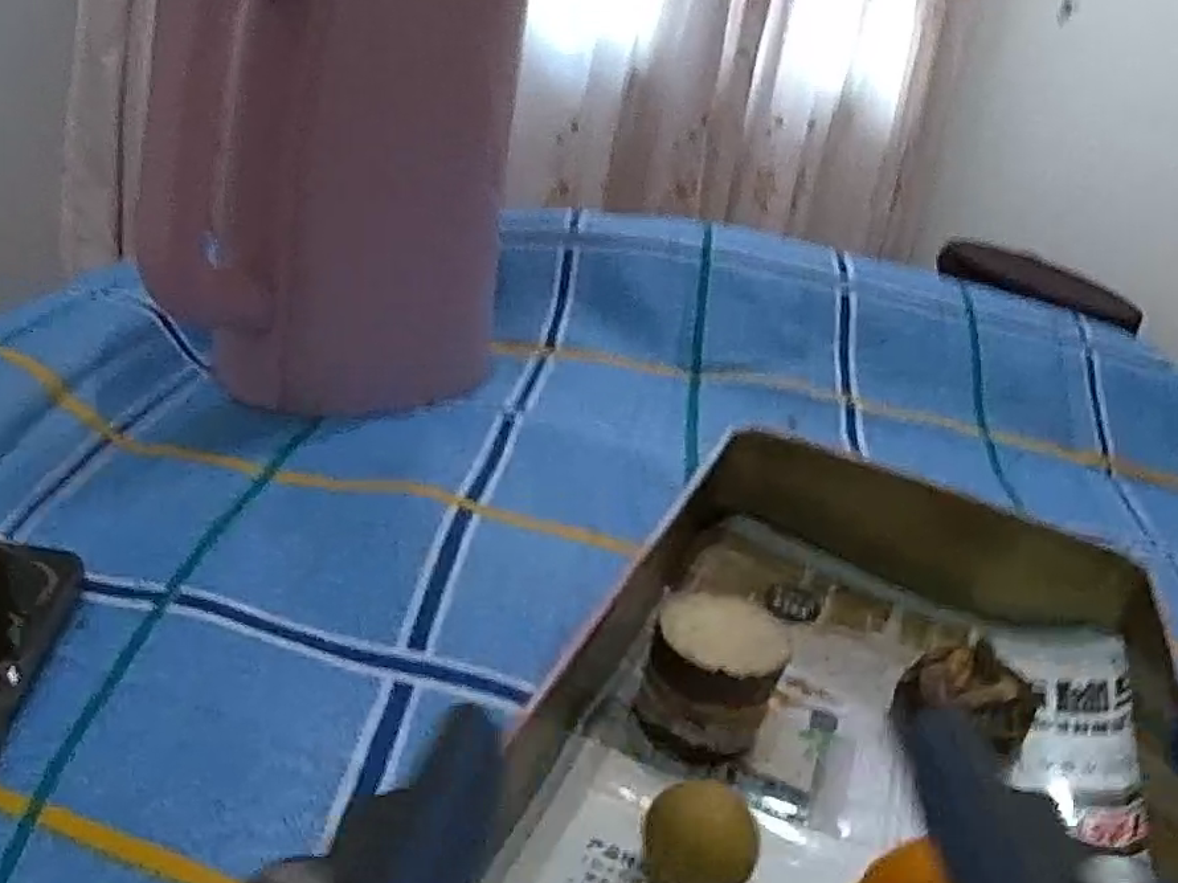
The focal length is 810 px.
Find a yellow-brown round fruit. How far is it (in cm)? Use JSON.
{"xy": [700, 842], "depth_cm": 14.9}
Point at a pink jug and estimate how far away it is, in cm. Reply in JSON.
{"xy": [340, 41], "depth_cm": 23.8}
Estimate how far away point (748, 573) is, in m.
0.267
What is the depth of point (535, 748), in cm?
15.8
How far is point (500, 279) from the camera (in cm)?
42.4
